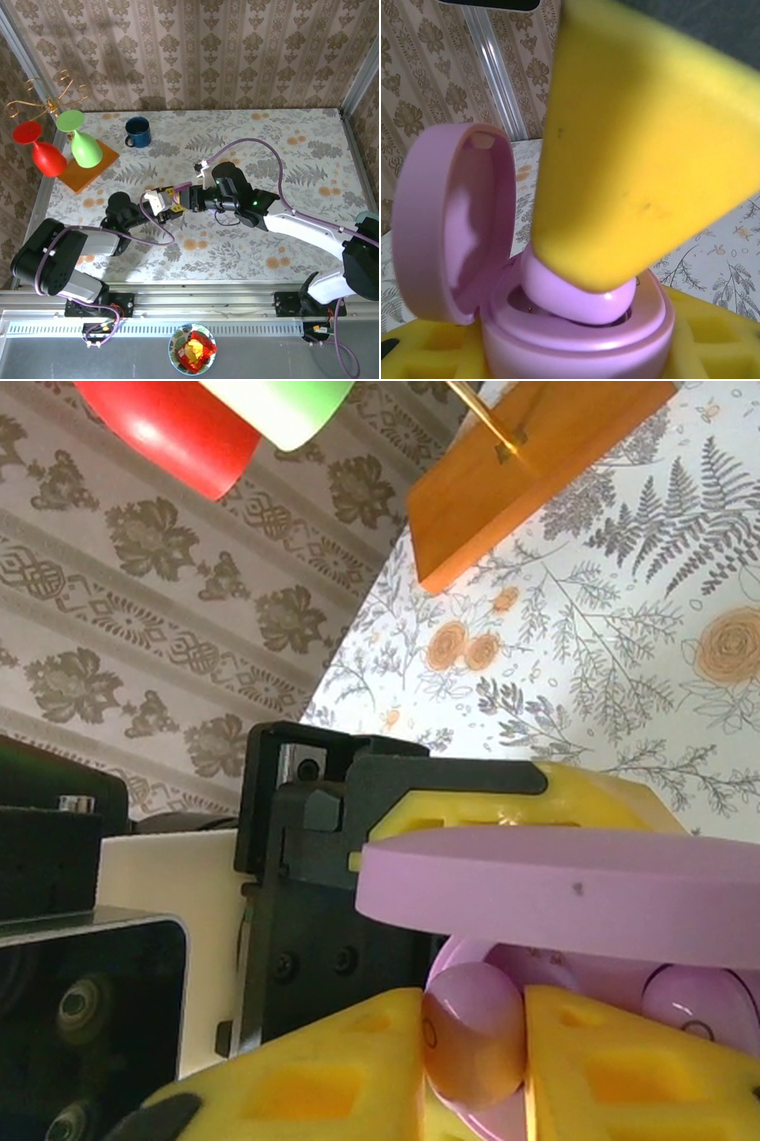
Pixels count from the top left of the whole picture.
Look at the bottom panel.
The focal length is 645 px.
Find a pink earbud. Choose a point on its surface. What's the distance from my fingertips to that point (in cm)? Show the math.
Where the fingertips would meet: at (475, 1019), depth: about 9.3 cm
Pink earbud: at (473, 1026), depth: about 8.4 cm
Forward = object depth - fingertip depth = 8.4 - 9.3 = -0.9 cm
Right of the fingertips: about 0.0 cm
Down from the fingertips: about -0.3 cm
Total distance = sqrt(forward^2 + right^2 + down^2) = sqrt((-0.9)^2 + 0.0^2 + (-0.3)^2) = 0.9 cm
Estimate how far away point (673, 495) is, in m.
0.37
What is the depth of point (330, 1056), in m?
0.07
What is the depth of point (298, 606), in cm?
62.5
